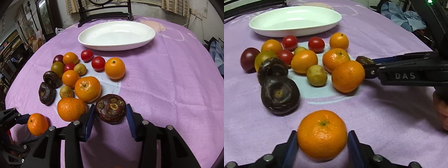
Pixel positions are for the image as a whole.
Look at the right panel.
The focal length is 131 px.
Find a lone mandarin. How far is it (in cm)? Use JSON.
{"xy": [322, 134], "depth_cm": 9.8}
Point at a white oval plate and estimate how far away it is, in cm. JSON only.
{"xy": [295, 21], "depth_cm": 33.2}
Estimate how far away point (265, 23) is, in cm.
31.2
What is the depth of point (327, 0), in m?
0.551
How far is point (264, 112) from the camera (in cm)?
14.5
